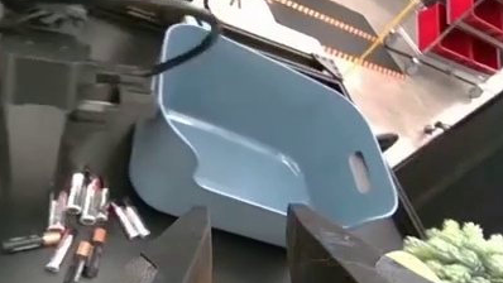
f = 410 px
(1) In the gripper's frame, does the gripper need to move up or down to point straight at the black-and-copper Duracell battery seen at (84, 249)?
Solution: Down
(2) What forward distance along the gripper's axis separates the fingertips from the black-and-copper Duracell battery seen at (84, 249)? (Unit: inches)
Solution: Around 7.8 in
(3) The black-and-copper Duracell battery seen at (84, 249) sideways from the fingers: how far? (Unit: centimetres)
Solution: Left 11.3 cm
